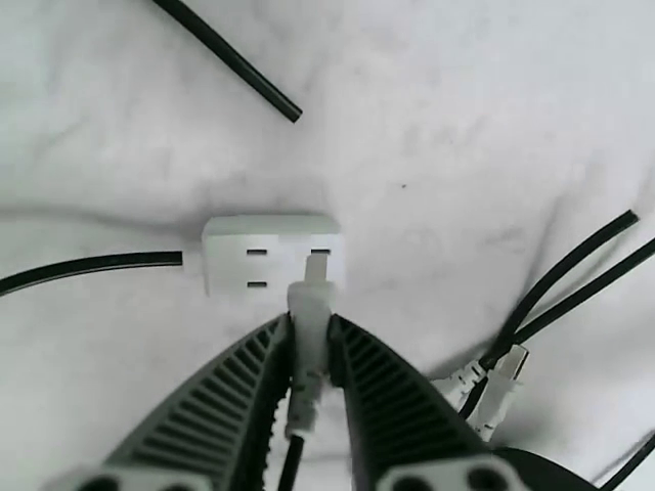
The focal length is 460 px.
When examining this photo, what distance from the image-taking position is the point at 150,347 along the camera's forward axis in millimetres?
186

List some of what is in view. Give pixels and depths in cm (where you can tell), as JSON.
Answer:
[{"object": "white outlet socket", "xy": [270, 253], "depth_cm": 16.5}, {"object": "white two-prong plug", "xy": [310, 305]}]

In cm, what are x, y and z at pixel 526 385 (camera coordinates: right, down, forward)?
(9.8, 6.8, 22.0)

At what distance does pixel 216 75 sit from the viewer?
149 millimetres

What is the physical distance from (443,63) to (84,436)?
20.7 cm

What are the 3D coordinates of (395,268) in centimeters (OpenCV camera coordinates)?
(3.1, 1.1, 18.6)

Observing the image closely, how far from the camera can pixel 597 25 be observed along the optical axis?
15.7 cm

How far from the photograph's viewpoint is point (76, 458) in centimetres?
20.5

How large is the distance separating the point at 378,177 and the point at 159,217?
80mm

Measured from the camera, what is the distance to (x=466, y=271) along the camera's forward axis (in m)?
0.190

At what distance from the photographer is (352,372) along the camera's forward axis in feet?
0.342

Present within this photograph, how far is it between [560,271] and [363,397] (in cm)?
13.3

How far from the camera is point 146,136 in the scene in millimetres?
154

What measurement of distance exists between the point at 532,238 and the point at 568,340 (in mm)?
58

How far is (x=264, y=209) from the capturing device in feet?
0.553
